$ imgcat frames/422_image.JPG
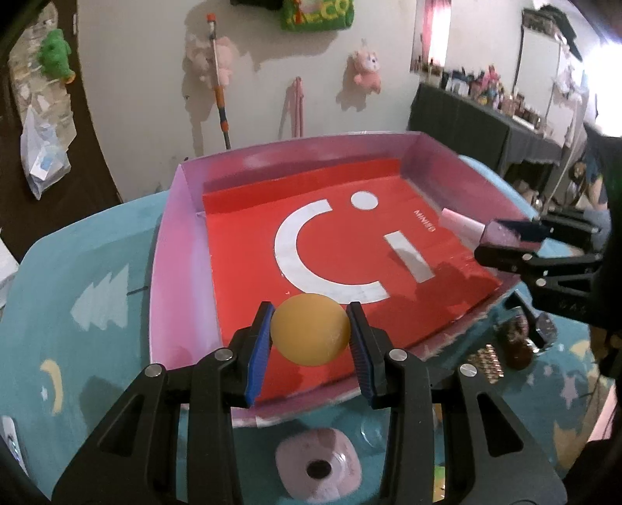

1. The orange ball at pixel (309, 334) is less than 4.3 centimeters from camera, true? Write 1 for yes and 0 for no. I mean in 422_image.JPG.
0
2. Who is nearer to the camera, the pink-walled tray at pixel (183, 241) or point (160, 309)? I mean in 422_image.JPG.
Point (160, 309).
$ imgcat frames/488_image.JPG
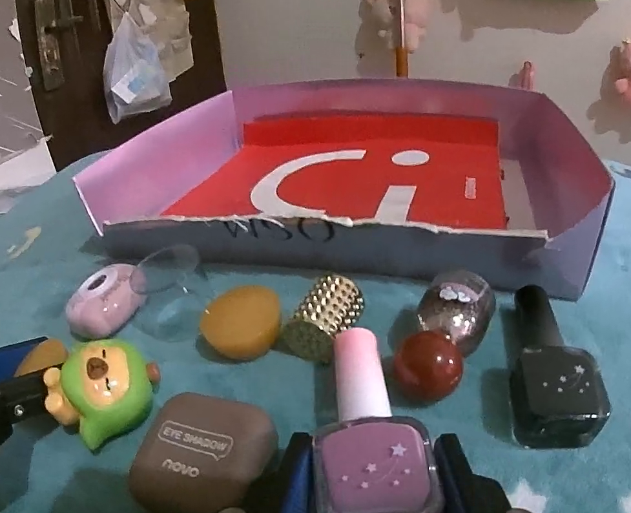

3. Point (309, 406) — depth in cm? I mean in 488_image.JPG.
Around 14.4 centimeters.
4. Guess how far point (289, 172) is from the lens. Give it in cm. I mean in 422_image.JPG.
Around 26.2 centimeters.
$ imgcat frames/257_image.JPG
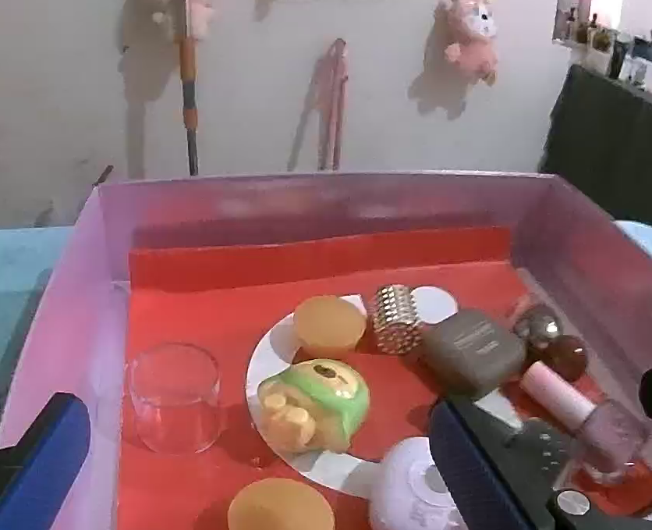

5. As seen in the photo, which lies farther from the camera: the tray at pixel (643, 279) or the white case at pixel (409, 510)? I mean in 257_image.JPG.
The tray.
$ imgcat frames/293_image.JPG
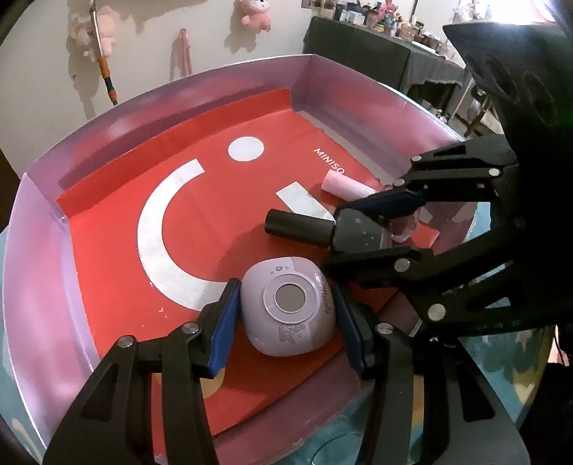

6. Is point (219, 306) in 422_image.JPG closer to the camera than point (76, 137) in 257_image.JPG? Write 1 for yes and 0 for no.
1
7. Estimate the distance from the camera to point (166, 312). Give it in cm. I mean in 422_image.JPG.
Around 11.5 centimeters.
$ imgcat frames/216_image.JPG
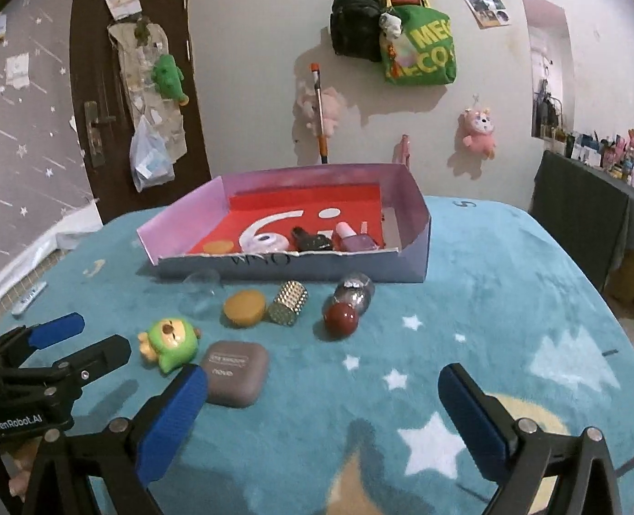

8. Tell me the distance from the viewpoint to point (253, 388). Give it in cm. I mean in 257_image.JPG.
Around 22.6 centimeters.
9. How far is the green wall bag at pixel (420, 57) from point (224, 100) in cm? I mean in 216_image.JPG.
Around 97.5 centimeters.
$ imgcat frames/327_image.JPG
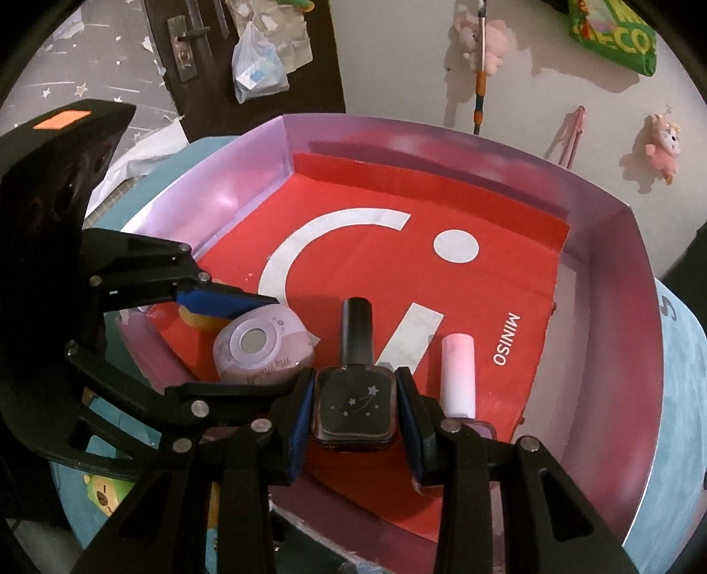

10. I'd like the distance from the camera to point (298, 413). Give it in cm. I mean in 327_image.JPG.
Around 8.6 centimeters.
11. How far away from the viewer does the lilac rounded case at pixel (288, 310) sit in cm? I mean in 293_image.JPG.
Around 9.8 centimeters.
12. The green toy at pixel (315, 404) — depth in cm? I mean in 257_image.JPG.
Around 18.3 centimeters.
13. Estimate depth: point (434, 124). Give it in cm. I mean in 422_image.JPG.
Around 112.1 centimeters.
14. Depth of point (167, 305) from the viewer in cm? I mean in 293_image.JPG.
Around 11.9 centimeters.
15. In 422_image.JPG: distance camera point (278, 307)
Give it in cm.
Around 10.9 centimeters.
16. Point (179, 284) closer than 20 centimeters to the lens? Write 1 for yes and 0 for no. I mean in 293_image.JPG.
1
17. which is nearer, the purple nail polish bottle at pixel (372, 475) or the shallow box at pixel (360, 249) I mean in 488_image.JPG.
The purple nail polish bottle.
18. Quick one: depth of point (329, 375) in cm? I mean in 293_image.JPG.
Around 10.0 centimeters.
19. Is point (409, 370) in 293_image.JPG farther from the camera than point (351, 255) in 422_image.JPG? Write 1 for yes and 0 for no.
0
